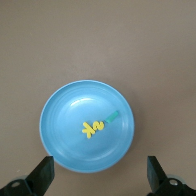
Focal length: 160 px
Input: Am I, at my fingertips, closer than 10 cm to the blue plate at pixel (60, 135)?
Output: no
